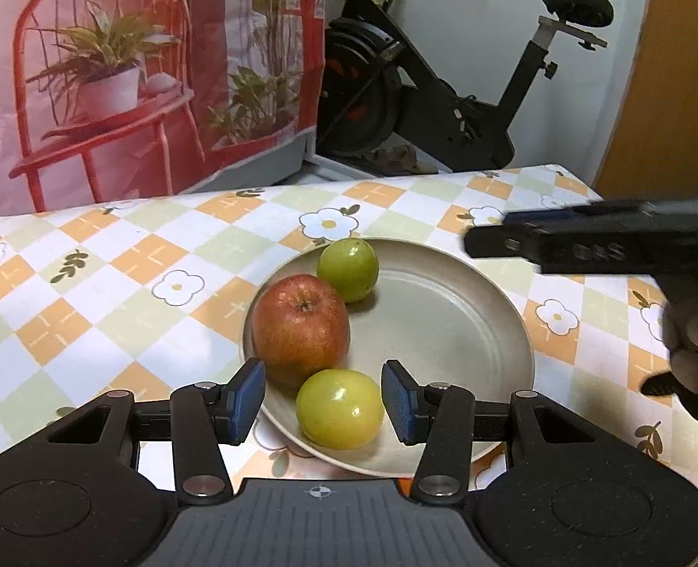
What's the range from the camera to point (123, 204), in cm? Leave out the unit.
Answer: 39.8
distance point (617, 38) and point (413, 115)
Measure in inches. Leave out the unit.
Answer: 30.8
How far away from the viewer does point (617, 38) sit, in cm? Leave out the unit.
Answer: 89.1
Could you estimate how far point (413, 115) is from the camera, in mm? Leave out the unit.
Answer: 1212
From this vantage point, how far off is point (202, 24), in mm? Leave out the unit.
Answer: 715
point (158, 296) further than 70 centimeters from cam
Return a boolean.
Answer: false
